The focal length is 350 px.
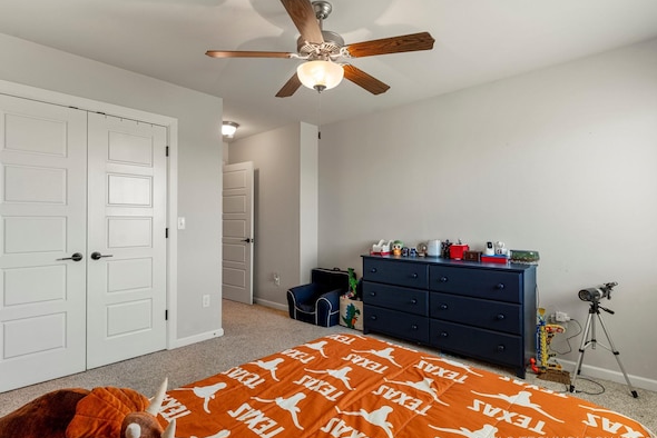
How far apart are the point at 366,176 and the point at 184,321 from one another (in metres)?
2.61

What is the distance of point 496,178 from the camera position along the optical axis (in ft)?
10.9

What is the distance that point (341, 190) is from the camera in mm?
4583

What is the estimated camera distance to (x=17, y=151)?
2.48 m

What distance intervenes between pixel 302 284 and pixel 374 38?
10.3 ft

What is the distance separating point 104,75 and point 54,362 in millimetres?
2366

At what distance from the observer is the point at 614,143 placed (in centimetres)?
273

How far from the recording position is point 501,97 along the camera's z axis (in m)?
3.27

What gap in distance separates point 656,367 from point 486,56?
264 cm

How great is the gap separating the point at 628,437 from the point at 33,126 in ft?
12.2

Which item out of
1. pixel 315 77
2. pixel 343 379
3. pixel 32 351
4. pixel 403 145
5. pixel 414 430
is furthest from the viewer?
pixel 403 145

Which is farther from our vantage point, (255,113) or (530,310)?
(255,113)

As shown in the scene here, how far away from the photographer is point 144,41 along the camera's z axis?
8.34 ft

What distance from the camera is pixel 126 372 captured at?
2.78 metres

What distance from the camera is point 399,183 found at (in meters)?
4.00

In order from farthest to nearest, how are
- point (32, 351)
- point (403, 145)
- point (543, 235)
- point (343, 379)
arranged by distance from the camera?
point (403, 145), point (543, 235), point (32, 351), point (343, 379)

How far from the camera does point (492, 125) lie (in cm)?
333

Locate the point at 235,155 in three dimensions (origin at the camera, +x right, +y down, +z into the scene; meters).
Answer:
(-1.52, -1.04, 5.62)

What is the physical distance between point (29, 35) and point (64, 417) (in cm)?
281

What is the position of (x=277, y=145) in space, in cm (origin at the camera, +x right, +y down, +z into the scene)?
(-72, -105, 489)

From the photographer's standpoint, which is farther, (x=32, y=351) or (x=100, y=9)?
(x=32, y=351)

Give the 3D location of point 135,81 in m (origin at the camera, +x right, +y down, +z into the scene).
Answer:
(-1.74, -1.24, 3.09)

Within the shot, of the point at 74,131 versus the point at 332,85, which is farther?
the point at 74,131
